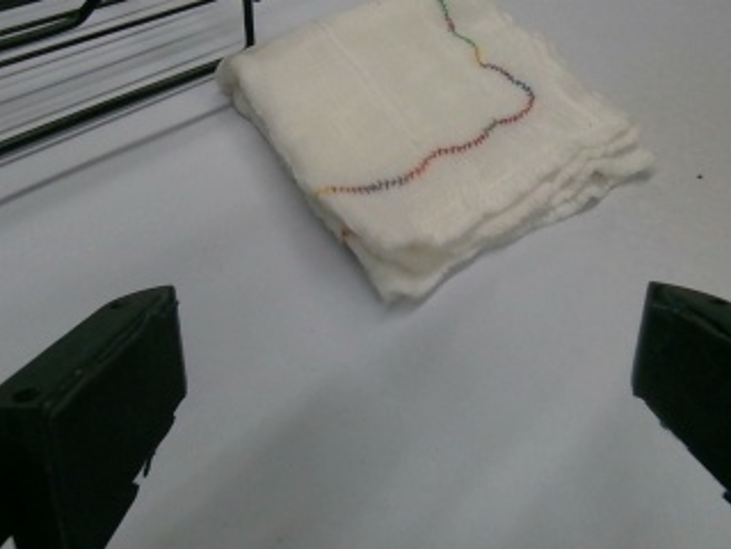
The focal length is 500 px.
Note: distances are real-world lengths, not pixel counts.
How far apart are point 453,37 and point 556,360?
6.04 inches

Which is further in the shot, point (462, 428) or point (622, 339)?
point (622, 339)

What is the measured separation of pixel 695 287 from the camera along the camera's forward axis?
178 millimetres

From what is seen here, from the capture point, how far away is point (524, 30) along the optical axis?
0.242 m

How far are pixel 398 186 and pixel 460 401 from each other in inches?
2.88

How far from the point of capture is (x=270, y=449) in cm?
13.5

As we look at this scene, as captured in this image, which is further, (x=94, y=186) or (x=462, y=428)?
(x=94, y=186)

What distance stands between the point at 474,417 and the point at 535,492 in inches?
0.98

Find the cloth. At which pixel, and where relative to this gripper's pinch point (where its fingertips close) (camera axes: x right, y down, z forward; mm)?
(437, 126), offset (20, -64, 78)

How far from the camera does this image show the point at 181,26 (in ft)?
0.819

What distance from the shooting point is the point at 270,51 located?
0.207m

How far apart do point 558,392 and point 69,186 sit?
0.186 meters

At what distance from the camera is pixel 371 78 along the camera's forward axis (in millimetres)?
202

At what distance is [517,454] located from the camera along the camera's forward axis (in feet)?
0.457

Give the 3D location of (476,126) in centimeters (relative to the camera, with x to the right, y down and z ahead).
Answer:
(4.3, -5.8, 19.5)

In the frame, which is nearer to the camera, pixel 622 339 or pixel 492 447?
pixel 492 447

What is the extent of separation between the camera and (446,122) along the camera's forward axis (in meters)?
0.194

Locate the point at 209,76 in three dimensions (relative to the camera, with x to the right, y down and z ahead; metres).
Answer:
(-0.073, -0.092, 0.228)
